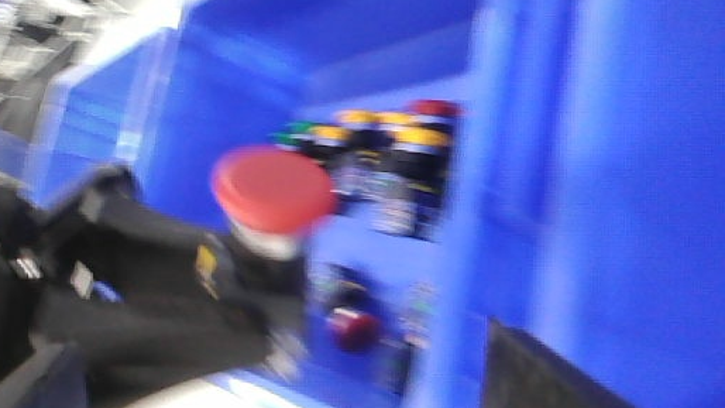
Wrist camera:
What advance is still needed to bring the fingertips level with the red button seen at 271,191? around 9.6 cm
